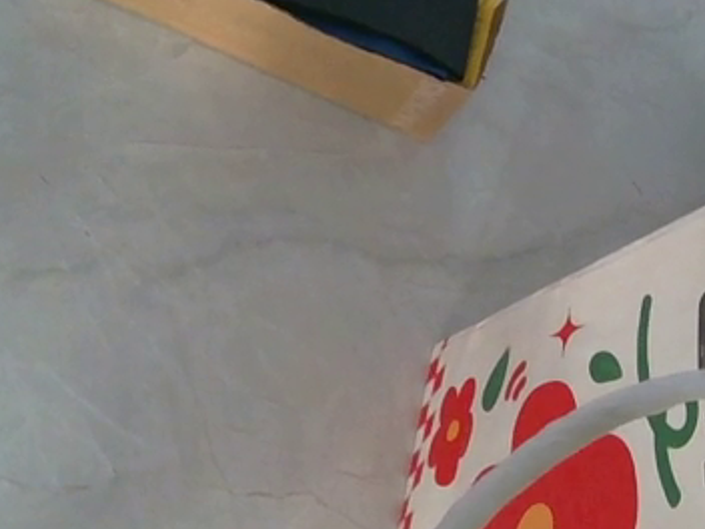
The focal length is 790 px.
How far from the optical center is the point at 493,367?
0.304m

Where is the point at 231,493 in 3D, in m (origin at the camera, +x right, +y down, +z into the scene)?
(-0.052, 0.099, 0.338)

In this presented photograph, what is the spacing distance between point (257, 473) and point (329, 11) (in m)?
0.203

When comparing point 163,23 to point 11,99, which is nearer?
point 11,99

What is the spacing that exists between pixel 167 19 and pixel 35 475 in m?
0.208

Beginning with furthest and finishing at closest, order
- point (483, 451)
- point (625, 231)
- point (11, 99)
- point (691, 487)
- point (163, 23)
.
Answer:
point (625, 231)
point (163, 23)
point (11, 99)
point (483, 451)
point (691, 487)

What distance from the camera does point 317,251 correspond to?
1.250 feet

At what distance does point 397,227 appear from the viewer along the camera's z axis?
0.398 m

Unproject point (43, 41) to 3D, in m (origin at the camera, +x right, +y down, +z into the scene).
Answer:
(-0.134, -0.096, 0.369)

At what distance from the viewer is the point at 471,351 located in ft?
1.095

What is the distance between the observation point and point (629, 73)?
0.474m

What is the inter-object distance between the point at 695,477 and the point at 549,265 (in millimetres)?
256

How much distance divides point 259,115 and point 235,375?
0.414 ft

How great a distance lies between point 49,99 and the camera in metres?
0.363

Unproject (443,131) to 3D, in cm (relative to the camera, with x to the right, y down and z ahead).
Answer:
(4.9, -7.0, 42.1)

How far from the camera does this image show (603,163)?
44.9cm

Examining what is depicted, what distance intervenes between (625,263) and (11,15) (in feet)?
0.943

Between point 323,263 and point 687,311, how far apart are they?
0.703ft

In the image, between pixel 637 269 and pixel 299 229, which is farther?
pixel 299 229

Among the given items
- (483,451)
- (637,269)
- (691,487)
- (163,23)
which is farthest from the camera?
(163,23)

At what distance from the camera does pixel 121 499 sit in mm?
325

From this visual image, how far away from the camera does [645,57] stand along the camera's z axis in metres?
0.482

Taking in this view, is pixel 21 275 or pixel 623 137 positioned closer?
pixel 21 275
